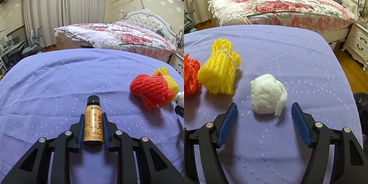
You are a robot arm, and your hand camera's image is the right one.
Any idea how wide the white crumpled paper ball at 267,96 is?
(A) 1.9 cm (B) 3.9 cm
B

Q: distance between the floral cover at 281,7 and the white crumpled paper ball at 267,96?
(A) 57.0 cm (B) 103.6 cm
A

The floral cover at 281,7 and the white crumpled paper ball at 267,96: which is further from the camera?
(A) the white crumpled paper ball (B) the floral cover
B

